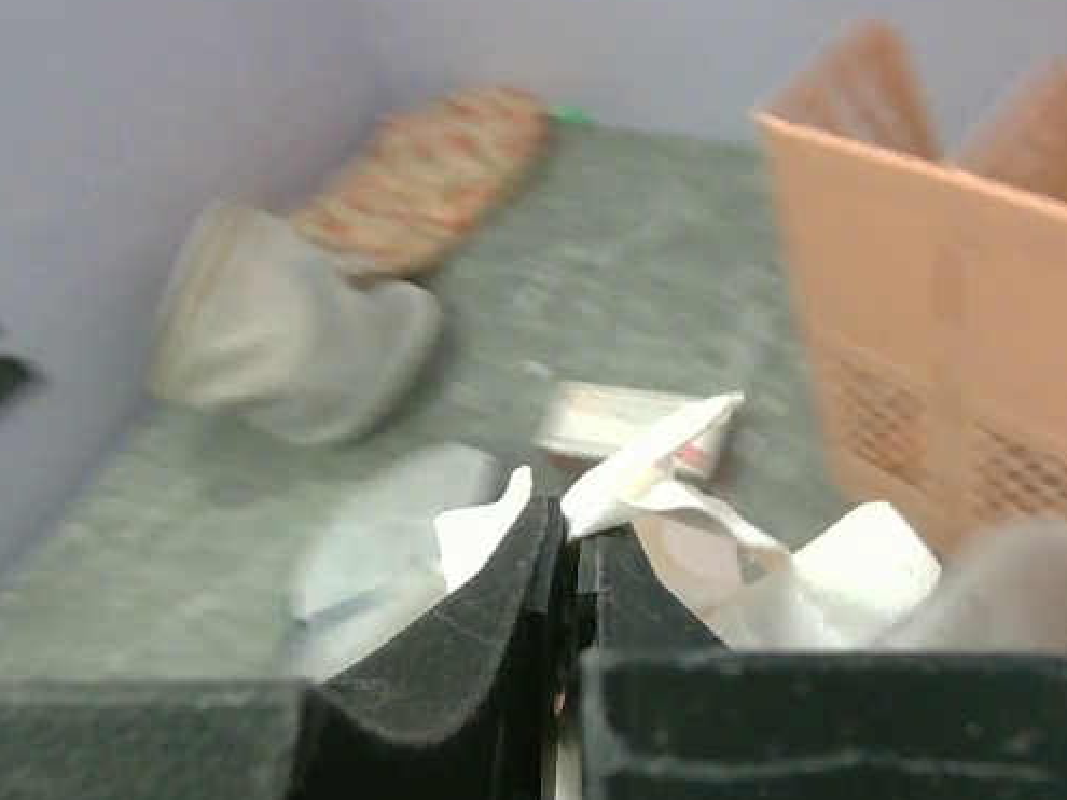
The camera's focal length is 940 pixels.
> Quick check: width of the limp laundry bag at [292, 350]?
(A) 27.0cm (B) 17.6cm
B
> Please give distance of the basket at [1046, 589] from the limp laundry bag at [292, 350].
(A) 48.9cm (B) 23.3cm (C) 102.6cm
A
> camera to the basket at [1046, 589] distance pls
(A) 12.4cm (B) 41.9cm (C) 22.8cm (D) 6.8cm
B
